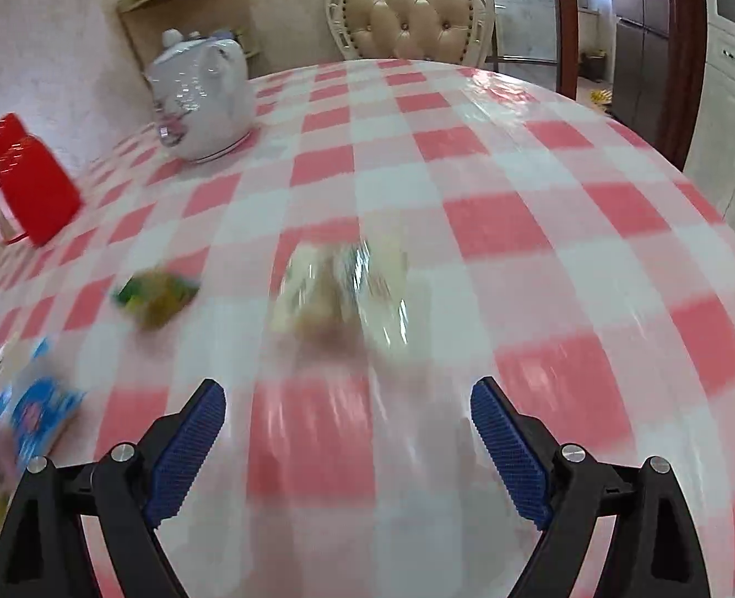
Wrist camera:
farther one between the spot at pixel (x=399, y=394) and the spot at pixel (x=350, y=227) ... The spot at pixel (x=350, y=227).
estimated 3D distance, the spot at pixel (x=618, y=138) to the spot at pixel (x=350, y=227) ... 0.291 metres.
camera depth of the spot at pixel (x=139, y=352) ... 0.181 metres.
nearest pick (the spot at pixel (x=212, y=133), the spot at pixel (x=618, y=138)) ... The spot at pixel (x=618, y=138).
the spot at pixel (x=196, y=99) z-depth ... 0.281 metres.
line length the spot at pixel (x=196, y=99) to the spot at pixel (x=212, y=133) ... 0.044 metres.
the spot at pixel (x=139, y=352) to the spot at pixel (x=336, y=73) straight line ... 0.536 metres.
